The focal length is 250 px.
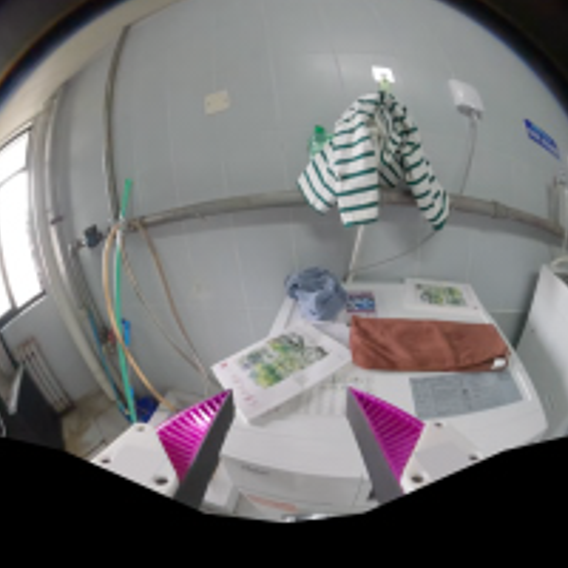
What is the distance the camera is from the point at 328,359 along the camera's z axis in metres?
0.45

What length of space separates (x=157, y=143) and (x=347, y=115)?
694mm

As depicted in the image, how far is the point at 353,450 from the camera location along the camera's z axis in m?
0.28

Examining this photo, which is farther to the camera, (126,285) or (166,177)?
(126,285)

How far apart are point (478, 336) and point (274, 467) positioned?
1.638 feet

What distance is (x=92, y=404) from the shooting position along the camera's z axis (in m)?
1.52

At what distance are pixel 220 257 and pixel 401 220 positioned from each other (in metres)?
0.63

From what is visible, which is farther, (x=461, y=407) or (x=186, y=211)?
(x=186, y=211)

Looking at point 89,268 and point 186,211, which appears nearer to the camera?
point 186,211

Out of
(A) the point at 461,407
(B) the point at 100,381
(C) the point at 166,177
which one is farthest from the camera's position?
(B) the point at 100,381

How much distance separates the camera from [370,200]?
0.48m

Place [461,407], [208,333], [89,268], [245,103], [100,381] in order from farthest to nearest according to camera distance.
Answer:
[100,381]
[89,268]
[208,333]
[245,103]
[461,407]

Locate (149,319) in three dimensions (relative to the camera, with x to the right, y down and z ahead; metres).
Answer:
(-0.700, 0.176, 1.145)

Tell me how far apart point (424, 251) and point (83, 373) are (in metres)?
2.54

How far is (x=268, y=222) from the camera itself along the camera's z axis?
0.78 metres

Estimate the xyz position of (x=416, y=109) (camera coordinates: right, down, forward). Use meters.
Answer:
(0.387, -0.526, 0.510)

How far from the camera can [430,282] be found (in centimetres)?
67.9

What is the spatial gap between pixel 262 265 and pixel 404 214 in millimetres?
495

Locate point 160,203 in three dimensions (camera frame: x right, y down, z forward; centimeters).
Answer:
(-47.3, -31.7, 83.7)

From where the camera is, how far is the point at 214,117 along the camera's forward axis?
667 millimetres

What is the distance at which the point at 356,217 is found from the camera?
49.7 centimetres

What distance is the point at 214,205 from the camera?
71.7 centimetres

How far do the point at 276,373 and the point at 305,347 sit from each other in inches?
3.47
